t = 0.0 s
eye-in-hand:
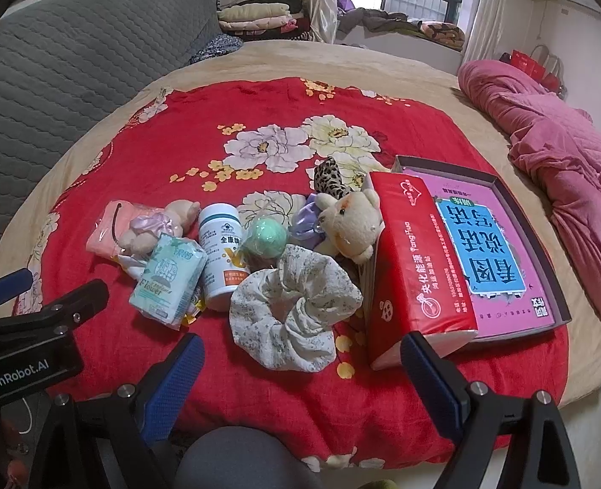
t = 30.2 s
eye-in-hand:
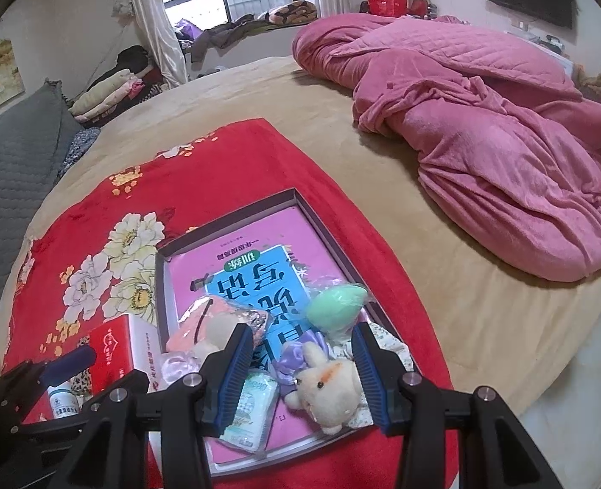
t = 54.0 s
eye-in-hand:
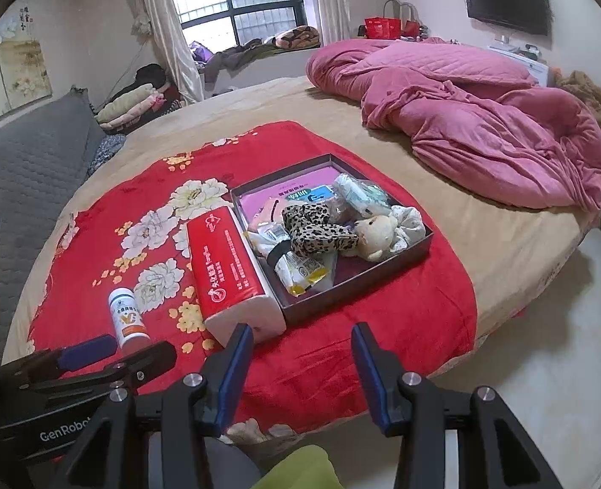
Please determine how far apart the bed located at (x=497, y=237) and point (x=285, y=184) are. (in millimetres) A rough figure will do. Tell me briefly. Somewhere around 418 mm.
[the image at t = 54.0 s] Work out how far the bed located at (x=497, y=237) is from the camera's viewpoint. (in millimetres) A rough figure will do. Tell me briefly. 352 mm.
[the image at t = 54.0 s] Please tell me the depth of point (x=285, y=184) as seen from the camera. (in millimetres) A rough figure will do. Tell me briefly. Around 520 mm.
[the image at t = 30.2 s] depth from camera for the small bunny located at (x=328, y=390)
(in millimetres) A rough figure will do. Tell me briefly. 165 mm.
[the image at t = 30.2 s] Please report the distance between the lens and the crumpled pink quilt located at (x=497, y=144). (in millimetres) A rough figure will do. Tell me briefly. Looks like 254 mm.
